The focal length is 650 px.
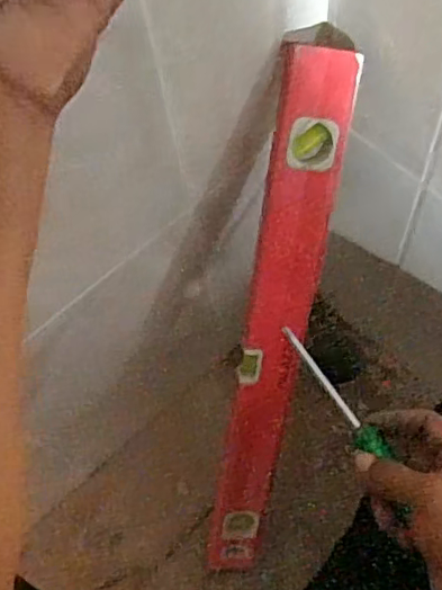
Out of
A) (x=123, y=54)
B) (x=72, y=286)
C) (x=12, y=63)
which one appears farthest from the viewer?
(x=72, y=286)

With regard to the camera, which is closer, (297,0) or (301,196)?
(297,0)

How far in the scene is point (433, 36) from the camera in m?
0.48

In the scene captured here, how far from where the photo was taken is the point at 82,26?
10.28 inches

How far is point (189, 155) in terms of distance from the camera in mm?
555

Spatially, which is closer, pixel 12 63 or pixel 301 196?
pixel 12 63

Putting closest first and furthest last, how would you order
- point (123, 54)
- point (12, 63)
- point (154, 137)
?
point (12, 63)
point (123, 54)
point (154, 137)

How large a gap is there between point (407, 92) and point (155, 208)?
0.764ft

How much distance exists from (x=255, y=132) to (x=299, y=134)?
42mm

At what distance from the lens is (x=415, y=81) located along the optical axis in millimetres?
528

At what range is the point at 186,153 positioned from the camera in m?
0.55

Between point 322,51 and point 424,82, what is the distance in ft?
0.28

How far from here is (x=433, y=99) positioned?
515 millimetres

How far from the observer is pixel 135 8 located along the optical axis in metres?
0.44

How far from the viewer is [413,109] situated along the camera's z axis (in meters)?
0.55

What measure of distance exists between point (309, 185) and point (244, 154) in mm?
66

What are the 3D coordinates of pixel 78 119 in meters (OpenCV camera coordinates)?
(-0.101, -0.124, 0.482)

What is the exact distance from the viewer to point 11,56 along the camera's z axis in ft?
0.80

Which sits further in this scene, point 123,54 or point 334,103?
point 334,103

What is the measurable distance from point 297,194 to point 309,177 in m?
0.02

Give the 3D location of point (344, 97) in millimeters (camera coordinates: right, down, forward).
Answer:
(101, -160, 539)

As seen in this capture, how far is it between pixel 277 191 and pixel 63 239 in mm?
190

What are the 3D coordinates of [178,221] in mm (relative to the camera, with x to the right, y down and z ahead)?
(-38, -67, 604)
